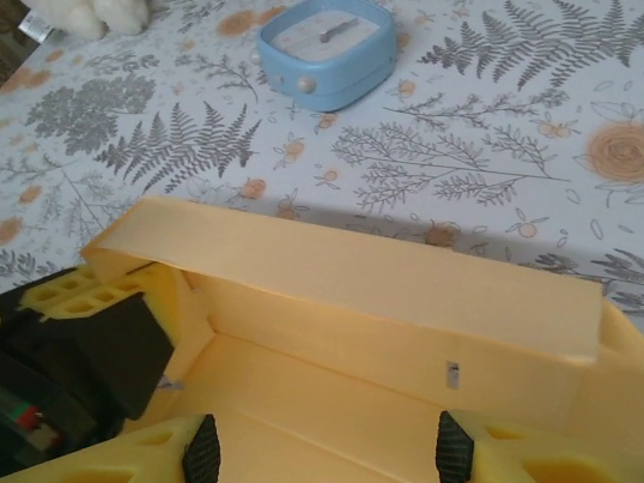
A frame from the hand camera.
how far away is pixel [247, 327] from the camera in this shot It's 26 cm away.
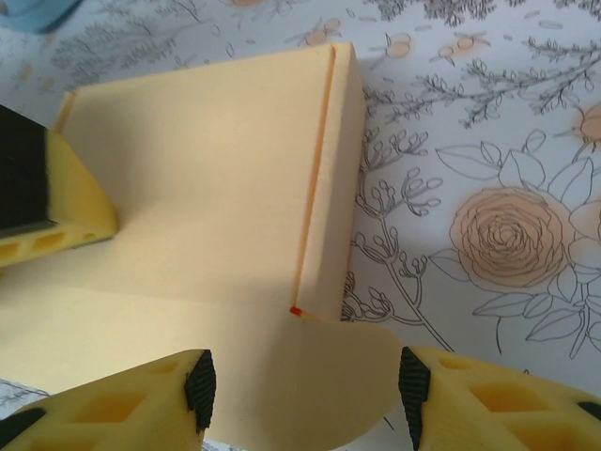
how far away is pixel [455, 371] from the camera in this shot It's 7 cm away.
